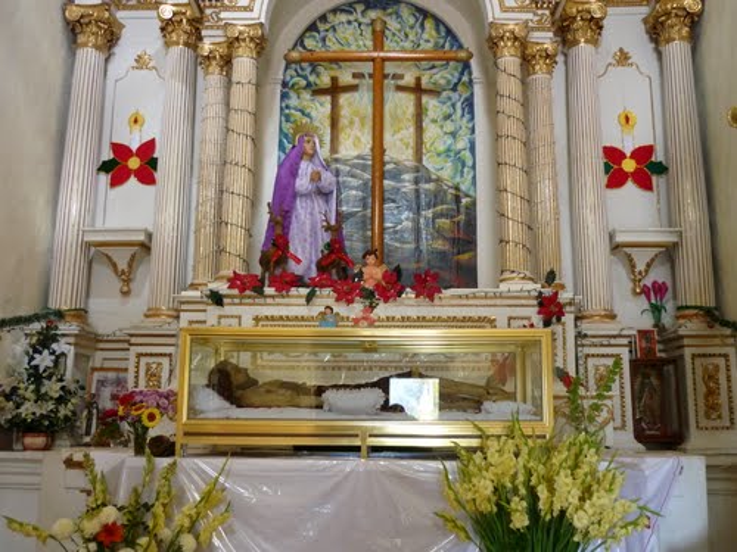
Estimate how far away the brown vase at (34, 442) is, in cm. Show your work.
Endpoints: (21, 441), (52, 441)
Physical size ~ 27.8 cm
Size in the image = 52 - 21 = 31 px
Focal length ~ 810 px
Depth = focal length * physical size / size in the image = 810 * 27.8 / 31 = 726.4 cm
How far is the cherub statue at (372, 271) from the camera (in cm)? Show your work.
Endpoints: (373, 249), (373, 289)
Physical size ~ 36.7 cm
Size in the image = 289 - 249 = 40 px
Depth = focal length * physical size / size in the image = 810 * 36.7 / 40 = 743.2 cm
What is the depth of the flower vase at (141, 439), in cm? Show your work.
Endpoints: (141, 423), (137, 455)
Physical size ~ 19.5 cm
Size in the image = sqrt((141 - 137)**2 + (455 - 423)**2) = 32 px
Depth = focal length * physical size / size in the image = 810 * 19.5 / 32 = 493.6 cm
